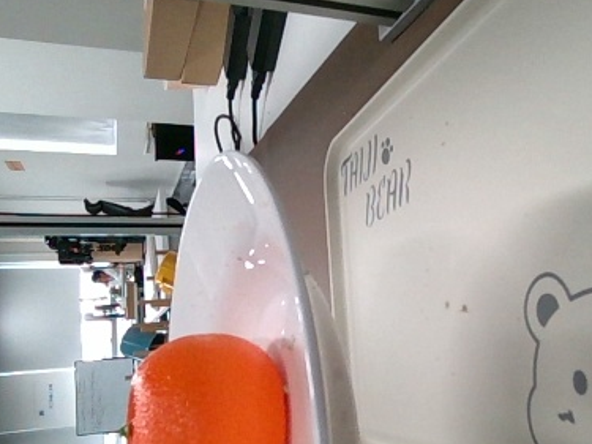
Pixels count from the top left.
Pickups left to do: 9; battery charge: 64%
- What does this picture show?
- It shows a close, sideways view of a tabletop with a round orange fruit in a white dish beside a pale tray, with a workspace in the background.
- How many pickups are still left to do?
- There are 9 pickups left to do.
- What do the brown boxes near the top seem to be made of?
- Cardboard
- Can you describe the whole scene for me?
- The view is turned on its side and shows an orange fruit on a glossy white dish, next to a cream tray printed with a cartoon bear. Behind them is a bright room with cardboard boxes, black cables, a whiteboard and a person in the distance.
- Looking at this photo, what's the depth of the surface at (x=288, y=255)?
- 17.1cm
